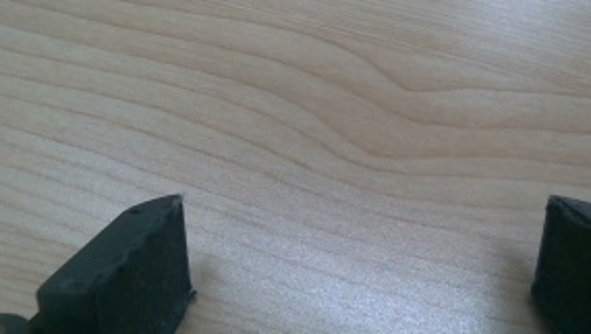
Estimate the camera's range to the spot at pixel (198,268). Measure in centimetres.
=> From the viewpoint of this photo, the spot at pixel (198,268) is 10.6 centimetres away.
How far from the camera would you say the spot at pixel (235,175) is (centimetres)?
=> Along the camera's viewing axis, the spot at pixel (235,175) is 11.9 centimetres out.
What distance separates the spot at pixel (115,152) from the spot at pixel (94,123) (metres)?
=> The spot at pixel (94,123) lies at a distance from the spot at pixel (115,152) of about 0.013 metres.
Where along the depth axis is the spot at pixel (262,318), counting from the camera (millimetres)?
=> From the lens, the spot at pixel (262,318) is about 99 millimetres away.
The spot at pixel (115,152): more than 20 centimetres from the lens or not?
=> No.
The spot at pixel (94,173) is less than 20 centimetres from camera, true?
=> Yes.
